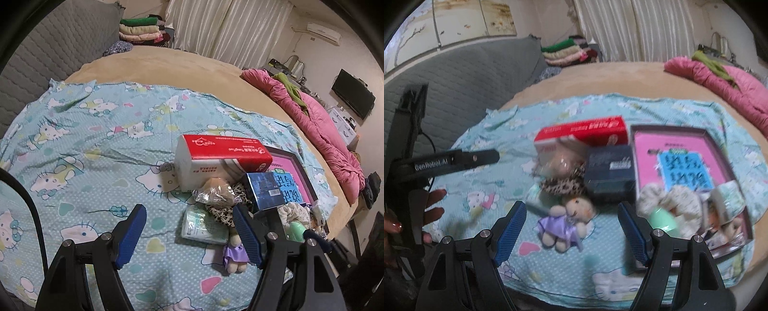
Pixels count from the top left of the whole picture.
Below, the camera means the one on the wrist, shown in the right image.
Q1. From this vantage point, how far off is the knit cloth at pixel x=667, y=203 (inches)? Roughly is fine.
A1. 7 in

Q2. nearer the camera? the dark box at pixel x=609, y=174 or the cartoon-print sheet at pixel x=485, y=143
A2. the dark box

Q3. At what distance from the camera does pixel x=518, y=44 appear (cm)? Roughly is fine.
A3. 106 cm

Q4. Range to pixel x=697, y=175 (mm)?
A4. 218 mm

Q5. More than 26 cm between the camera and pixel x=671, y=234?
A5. no

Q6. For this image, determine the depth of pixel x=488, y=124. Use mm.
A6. 606 mm

